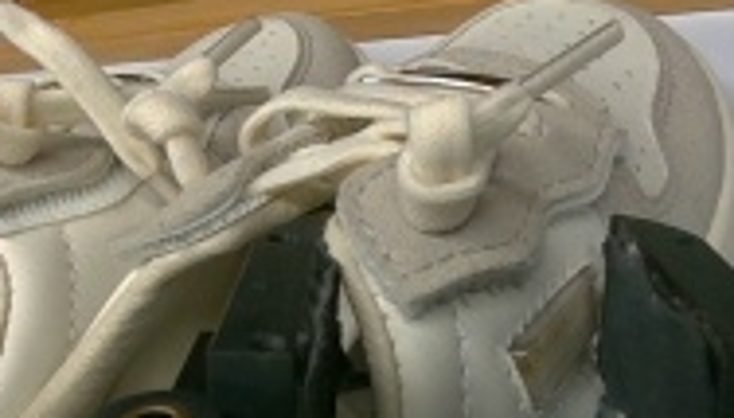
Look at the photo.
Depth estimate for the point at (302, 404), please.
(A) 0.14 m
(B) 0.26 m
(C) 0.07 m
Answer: (C) 0.07 m
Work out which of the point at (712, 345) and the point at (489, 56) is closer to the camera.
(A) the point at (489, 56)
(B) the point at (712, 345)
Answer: (B) the point at (712, 345)
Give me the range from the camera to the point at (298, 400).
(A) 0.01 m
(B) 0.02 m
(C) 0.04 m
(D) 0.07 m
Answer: (D) 0.07 m
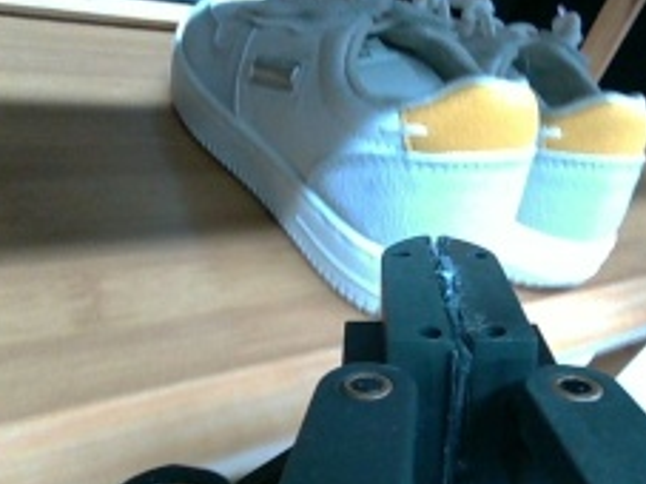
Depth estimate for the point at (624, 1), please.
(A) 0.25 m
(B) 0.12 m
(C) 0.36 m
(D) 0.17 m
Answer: (C) 0.36 m
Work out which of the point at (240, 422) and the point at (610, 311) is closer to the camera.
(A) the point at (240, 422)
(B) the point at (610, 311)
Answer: (A) the point at (240, 422)
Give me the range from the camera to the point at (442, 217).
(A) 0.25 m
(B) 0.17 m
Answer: (B) 0.17 m
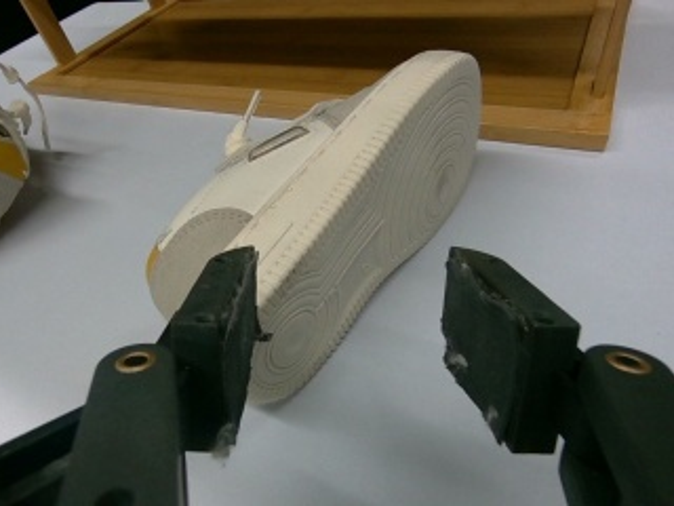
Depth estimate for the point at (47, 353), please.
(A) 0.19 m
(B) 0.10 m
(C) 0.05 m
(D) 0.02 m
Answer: (A) 0.19 m
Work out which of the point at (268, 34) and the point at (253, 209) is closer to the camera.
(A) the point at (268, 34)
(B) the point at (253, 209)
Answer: (B) the point at (253, 209)
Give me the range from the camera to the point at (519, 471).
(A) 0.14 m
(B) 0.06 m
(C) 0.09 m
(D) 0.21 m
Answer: (A) 0.14 m
